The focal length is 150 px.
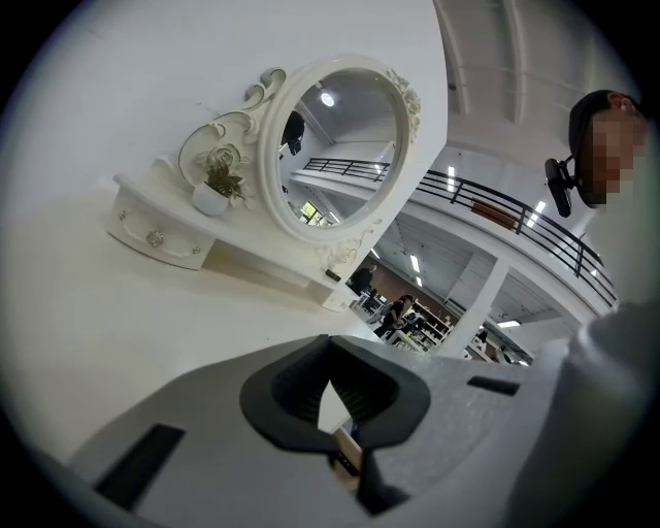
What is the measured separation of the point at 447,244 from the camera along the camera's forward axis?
2658 mm

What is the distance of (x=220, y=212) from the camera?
0.227 m

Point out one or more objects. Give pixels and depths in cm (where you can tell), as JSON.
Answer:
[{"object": "small potted ornament", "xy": [219, 185], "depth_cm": 21.0}, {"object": "oval mirror", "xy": [335, 145]}]

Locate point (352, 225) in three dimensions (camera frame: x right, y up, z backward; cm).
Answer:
(8.5, 12.5, -54.6)

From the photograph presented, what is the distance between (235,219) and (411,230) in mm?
3769

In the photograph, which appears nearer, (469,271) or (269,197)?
(269,197)

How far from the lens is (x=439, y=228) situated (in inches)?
85.08

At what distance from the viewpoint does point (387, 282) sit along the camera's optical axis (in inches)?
208.42

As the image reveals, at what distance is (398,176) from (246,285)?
638 mm

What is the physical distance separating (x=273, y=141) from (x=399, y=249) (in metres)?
4.768

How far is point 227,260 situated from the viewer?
32.3 cm

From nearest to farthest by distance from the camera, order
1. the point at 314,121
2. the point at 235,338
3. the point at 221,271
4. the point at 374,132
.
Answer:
the point at 235,338 < the point at 221,271 < the point at 374,132 < the point at 314,121

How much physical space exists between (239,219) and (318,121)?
605.3 centimetres

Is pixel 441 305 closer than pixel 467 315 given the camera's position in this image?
No

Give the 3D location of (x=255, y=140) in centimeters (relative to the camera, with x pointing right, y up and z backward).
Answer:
(-14.5, 23.6, -24.4)

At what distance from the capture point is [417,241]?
367.0 centimetres

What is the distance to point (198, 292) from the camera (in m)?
0.190

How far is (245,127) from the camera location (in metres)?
0.220
